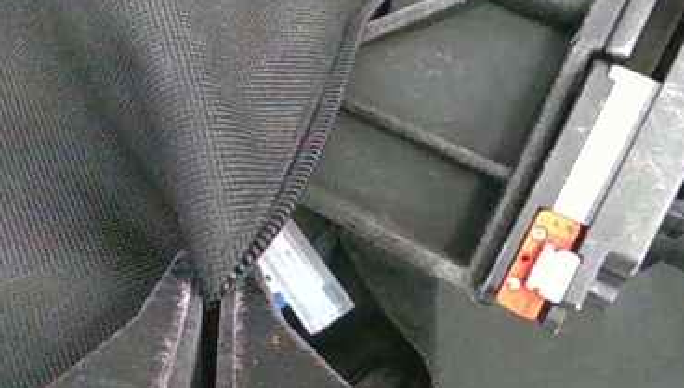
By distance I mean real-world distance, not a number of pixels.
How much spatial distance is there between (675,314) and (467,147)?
0.160m

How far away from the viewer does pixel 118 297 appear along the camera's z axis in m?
0.176

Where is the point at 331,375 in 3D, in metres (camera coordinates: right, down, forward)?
(-0.001, 0.019, 0.087)

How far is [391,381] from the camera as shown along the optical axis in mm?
246

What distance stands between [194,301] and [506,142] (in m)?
0.083

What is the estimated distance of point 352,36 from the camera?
0.175 m

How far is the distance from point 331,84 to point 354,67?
0.062ft

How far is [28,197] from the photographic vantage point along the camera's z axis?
0.581ft

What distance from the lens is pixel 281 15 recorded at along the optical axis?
0.576 feet

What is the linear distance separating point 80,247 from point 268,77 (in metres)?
0.059

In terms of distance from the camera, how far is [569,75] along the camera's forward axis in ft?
0.511

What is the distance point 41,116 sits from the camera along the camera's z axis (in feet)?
0.592

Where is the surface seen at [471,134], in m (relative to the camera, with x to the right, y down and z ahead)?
(0.027, -0.013, 0.173)

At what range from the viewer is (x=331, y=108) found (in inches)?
6.19

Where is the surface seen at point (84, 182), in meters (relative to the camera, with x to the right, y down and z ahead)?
(-0.059, -0.003, 0.178)

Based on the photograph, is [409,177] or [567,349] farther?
[567,349]

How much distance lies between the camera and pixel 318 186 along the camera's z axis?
178 mm

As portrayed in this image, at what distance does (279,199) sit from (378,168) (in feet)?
0.135

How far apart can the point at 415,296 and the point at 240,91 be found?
0.376ft
